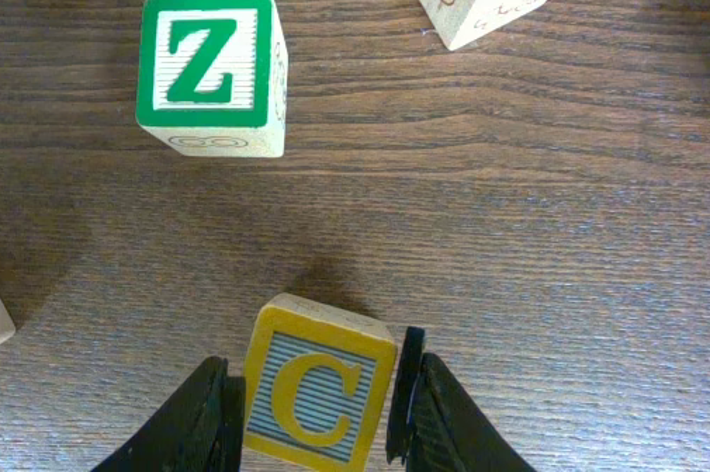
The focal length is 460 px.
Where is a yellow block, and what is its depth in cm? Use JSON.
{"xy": [322, 350], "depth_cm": 9.4}
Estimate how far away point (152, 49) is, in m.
0.101
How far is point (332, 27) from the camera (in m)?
0.130
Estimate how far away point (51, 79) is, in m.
0.136
